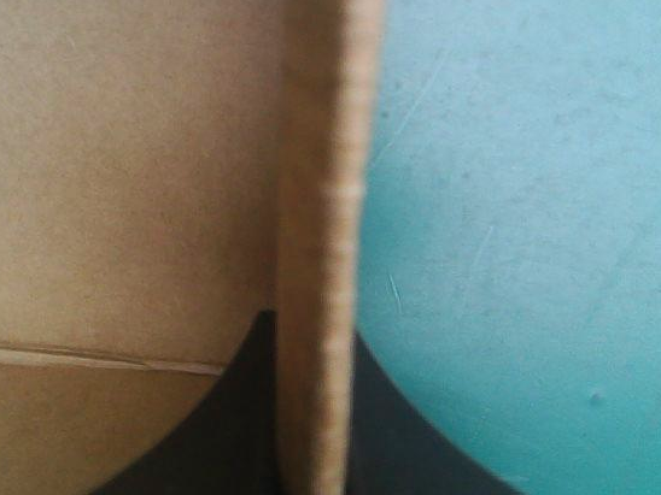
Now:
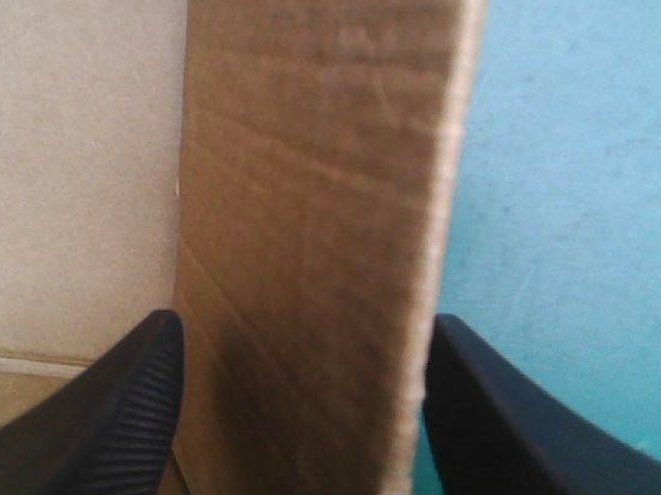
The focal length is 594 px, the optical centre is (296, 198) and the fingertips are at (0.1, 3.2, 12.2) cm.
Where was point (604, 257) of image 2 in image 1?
[556, 217]
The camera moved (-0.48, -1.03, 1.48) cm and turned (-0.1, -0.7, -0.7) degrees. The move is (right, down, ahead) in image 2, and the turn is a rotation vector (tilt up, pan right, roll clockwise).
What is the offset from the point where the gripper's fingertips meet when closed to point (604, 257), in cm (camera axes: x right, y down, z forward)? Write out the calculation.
Match in image 1: (556, 217)
Lens distortion: small
Corrected for the turn = (556, 217) rotated by (0.1, 0.7, 0.7) degrees = (564, 219)
Parallax in x = 564 − 604 = -40 px
Pixels from centre = 564 − 296 = 268 px
Depth = (focal length × move right − pixels from centre × move ahead) / parallax = (594 × (-0.48) − 268 × 1.48) / (-40) = (-285.12 − 396.64) / (-40) = -681.76 / (-40) = 17.0 cm
Right of the camera = (x − centre x) × depth / focal length = (604 − 296) × 17.0 / 594 = 8.8 cm
Down from the camera = (y − centre y) × depth / focal length = (257 − 198) × 17.0 / 594 = 1.7 cm
Offset = (right, down, depth) − fingertips = (8.8, 1.7, 17.0) − (0.1, 3.2, 12.2) = (8.7, -1.5, 4.8) cm
Would closing now pinch that exact spot? no
